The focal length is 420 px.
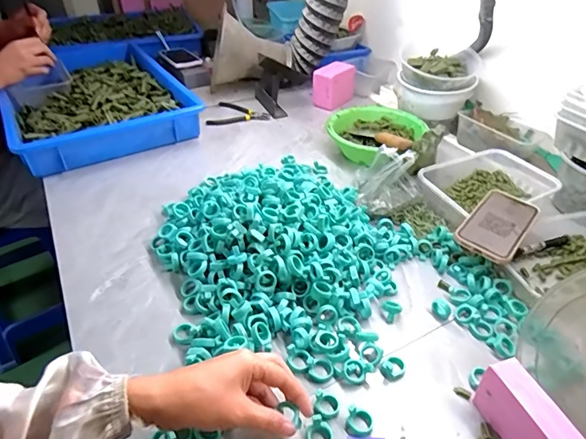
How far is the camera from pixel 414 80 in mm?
907

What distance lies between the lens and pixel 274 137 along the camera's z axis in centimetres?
96.0

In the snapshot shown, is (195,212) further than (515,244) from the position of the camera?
Yes

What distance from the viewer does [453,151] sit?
0.899 metres

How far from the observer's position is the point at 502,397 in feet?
1.391

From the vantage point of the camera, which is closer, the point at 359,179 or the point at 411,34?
the point at 359,179

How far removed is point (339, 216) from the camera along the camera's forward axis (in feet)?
2.044

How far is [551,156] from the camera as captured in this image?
867 millimetres

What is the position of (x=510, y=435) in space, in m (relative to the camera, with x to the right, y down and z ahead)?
(0.217, 0.216, 0.423)

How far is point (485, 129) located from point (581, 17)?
273 millimetres

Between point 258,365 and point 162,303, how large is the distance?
23.0cm

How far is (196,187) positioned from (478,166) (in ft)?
1.827

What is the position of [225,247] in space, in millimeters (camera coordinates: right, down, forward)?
(-96, 40, 599)

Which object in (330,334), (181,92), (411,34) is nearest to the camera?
(330,334)

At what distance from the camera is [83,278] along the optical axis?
614 millimetres

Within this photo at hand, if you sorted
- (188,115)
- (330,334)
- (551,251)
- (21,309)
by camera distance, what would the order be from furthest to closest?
1. (21,309)
2. (188,115)
3. (551,251)
4. (330,334)

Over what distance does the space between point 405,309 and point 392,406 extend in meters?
0.142

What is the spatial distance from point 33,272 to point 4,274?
0.300ft

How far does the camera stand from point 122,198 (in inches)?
29.98

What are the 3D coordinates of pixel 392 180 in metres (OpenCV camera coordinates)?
(0.167, -0.066, 0.707)

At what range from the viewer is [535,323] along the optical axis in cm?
41.6

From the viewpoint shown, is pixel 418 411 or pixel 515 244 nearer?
pixel 418 411

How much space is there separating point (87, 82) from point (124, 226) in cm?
54.9
